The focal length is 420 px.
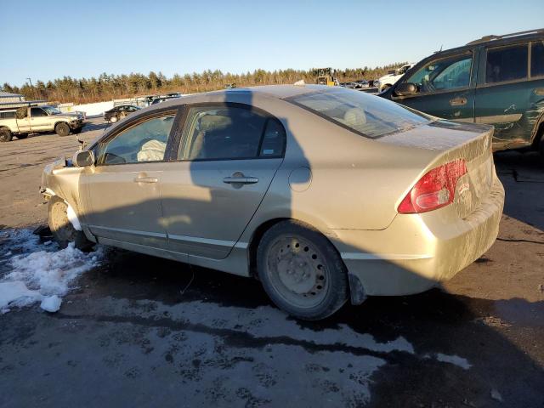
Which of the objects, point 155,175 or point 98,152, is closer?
point 155,175

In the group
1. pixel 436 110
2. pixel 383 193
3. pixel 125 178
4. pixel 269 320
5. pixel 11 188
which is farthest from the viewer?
pixel 11 188

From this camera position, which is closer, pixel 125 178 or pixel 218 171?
pixel 218 171

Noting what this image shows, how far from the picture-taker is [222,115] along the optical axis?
3344 millimetres

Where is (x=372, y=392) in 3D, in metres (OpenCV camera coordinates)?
(0.54, 1.01, 2.27)

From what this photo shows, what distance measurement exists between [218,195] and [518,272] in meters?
2.50

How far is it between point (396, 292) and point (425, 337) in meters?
0.37

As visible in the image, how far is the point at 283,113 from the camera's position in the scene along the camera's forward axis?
304 cm

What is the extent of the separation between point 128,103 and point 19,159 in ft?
103

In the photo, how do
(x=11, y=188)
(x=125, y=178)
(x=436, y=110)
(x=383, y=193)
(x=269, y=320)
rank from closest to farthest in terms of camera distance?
(x=383, y=193) < (x=269, y=320) < (x=125, y=178) < (x=436, y=110) < (x=11, y=188)

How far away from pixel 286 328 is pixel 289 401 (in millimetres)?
725

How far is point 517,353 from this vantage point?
8.09 feet

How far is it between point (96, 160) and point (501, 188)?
12.1ft

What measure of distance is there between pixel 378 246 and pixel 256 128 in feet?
4.15

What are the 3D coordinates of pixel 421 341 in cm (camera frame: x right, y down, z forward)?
(94, 86, 266)

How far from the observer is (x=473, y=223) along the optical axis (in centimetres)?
272

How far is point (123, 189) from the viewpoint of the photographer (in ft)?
12.6

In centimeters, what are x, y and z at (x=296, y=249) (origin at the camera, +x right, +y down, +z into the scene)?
(17, 32, 296)

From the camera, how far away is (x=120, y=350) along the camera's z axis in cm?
288

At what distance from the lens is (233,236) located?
3.19 metres

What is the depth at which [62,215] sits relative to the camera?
4.87 m

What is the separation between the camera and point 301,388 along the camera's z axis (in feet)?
7.73

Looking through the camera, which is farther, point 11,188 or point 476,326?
point 11,188
